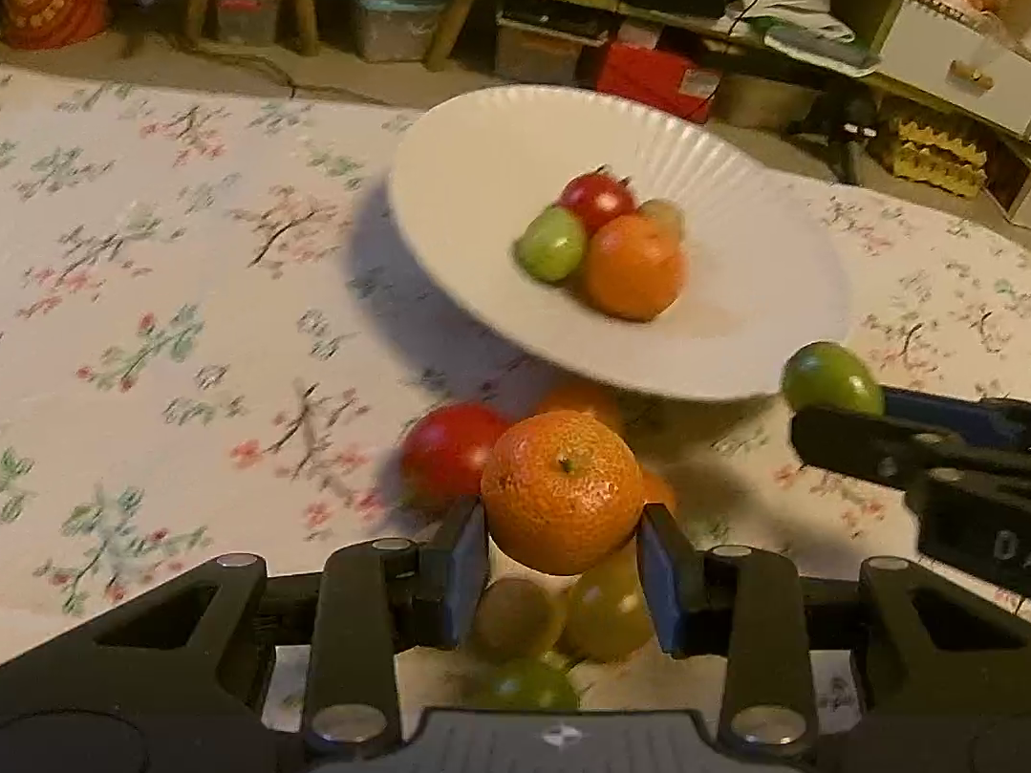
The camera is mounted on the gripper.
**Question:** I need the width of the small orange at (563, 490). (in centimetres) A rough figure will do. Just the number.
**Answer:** 3

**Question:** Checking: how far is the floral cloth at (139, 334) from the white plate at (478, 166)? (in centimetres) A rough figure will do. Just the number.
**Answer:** 16

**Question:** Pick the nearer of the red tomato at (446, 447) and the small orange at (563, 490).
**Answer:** small orange

